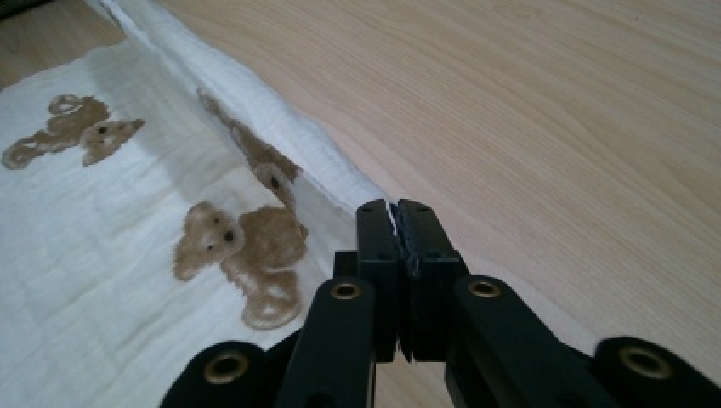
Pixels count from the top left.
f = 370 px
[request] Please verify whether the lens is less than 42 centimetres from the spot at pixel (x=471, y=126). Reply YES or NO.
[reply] YES
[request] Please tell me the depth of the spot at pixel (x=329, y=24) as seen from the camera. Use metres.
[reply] 0.276 metres
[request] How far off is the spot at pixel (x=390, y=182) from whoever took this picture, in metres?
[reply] 0.197 metres
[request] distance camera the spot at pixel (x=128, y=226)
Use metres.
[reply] 0.189 metres
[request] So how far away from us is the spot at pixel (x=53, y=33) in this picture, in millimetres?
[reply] 290 millimetres
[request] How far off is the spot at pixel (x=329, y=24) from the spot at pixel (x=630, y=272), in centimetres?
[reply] 24.7 centimetres
